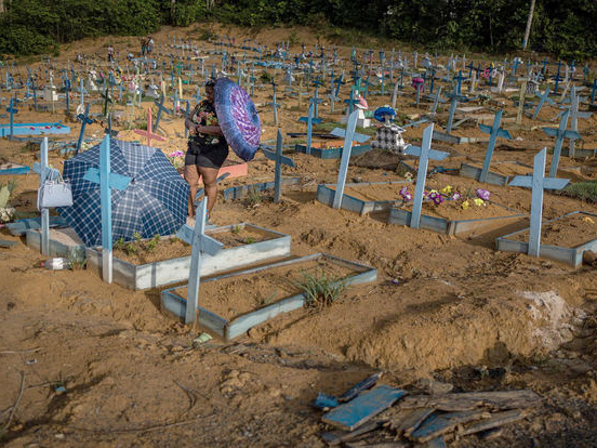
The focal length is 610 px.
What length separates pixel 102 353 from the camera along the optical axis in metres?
4.82

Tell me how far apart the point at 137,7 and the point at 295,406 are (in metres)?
43.4

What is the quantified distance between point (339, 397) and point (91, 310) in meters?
2.80

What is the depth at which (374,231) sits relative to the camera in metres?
8.39

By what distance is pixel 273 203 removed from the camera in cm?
967

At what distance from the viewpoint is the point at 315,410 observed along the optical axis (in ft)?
13.5

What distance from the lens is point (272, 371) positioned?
4.66 meters

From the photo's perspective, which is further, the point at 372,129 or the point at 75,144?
the point at 372,129

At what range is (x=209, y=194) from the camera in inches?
313

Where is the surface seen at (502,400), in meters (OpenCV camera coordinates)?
(1.42, 1.23, 4.21)

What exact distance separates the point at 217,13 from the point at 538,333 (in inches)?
1707

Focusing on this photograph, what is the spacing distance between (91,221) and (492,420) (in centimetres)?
468

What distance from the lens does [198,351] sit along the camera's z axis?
16.4 ft

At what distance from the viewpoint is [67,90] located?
1744 centimetres

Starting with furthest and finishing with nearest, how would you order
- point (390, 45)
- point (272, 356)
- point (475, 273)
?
point (390, 45)
point (475, 273)
point (272, 356)

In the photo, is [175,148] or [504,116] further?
[504,116]

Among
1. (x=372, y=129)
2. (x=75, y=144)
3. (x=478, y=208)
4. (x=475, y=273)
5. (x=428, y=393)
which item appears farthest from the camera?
(x=372, y=129)

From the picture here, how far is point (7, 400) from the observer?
4.13 m

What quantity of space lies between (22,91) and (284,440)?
23230mm

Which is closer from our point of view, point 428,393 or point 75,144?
point 428,393

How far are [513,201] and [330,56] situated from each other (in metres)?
27.3

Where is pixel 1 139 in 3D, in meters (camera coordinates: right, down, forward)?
(-6.94, -1.98, 14.31)

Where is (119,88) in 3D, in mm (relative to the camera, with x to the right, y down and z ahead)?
(-6297, -4776, 21487)
